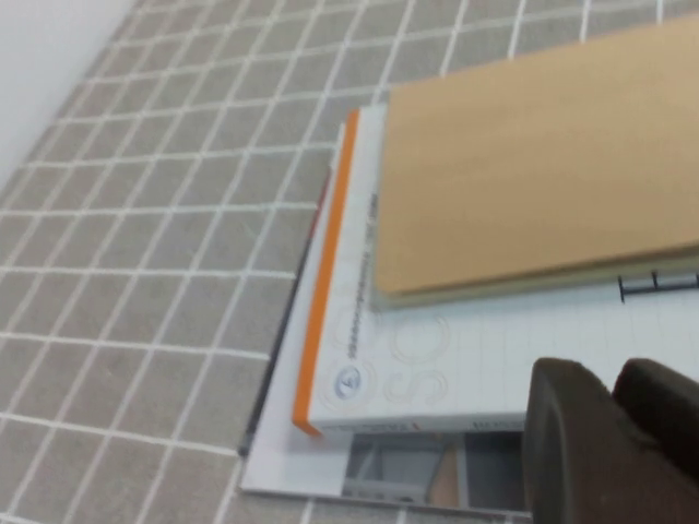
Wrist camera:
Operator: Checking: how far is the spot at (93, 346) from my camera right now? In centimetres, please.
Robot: 36.9 centimetres
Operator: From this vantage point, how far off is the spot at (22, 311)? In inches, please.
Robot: 16.1 inches
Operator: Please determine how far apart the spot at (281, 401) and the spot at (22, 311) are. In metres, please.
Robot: 0.205 metres
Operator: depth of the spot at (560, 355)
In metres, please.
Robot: 0.242 metres
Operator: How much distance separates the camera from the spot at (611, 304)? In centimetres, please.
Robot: 24.7 centimetres
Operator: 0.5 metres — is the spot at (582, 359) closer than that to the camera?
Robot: yes
